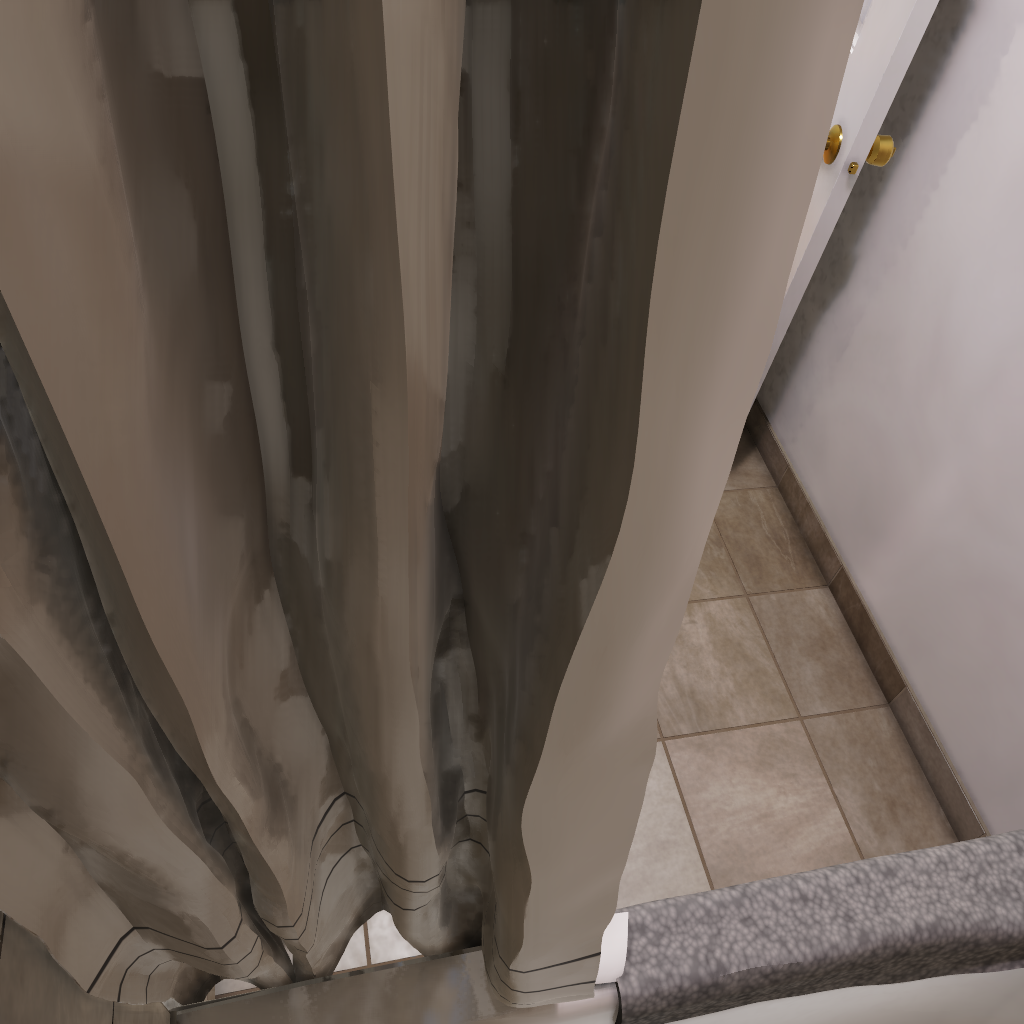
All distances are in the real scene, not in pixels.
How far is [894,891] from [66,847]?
1.09m

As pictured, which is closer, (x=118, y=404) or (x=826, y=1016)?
(x=118, y=404)

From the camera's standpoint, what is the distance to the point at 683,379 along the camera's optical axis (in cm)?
21.6

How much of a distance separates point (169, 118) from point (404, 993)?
1080 mm

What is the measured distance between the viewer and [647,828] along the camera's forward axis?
5.437 ft

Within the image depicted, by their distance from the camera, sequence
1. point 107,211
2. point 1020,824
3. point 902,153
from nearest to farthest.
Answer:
point 107,211 < point 1020,824 < point 902,153

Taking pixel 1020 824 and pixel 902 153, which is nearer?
pixel 1020 824

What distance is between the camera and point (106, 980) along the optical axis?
0.72m

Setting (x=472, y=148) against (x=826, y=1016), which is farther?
(x=826, y=1016)

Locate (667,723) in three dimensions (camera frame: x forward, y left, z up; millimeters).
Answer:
(1800, -315, -429)

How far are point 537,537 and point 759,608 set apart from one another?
1.75 meters

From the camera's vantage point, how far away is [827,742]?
5.969ft

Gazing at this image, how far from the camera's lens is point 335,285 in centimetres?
22.8

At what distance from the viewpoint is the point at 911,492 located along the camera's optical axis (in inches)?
70.02

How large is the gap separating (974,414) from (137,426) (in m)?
1.66

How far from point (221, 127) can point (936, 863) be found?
53.09 inches

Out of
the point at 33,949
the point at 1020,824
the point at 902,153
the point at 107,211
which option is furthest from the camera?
the point at 902,153

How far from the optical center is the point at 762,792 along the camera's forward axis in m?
1.73

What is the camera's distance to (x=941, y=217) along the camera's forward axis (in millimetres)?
1635

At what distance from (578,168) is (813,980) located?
122.9cm

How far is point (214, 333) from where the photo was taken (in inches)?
12.75

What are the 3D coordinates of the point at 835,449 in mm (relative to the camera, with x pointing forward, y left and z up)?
(2018, -735, 142)

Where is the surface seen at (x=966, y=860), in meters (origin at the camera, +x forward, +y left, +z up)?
(1.263, -0.646, -0.495)
